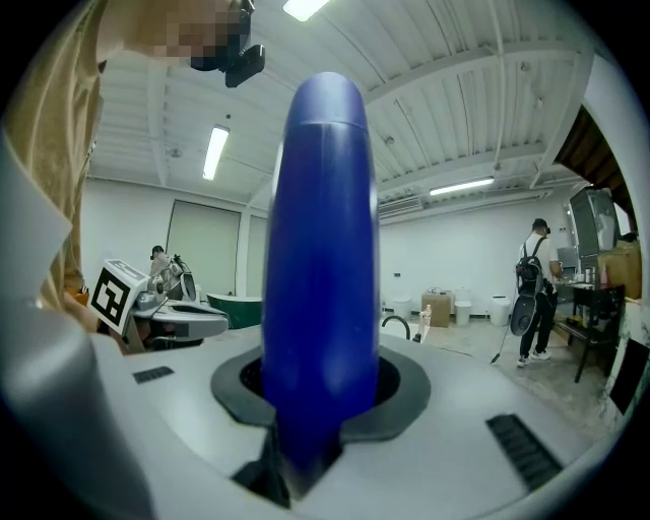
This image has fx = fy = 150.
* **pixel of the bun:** Bun not visible
